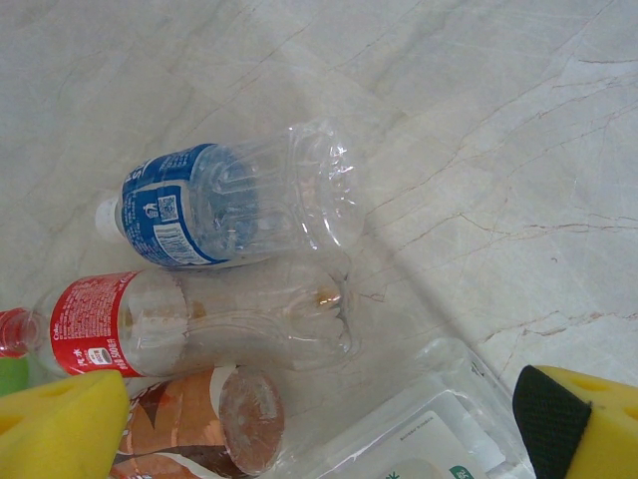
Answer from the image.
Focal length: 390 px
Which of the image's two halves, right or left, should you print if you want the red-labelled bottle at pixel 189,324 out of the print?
Right.

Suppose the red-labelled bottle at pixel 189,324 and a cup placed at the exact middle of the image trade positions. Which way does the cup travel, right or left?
Left.

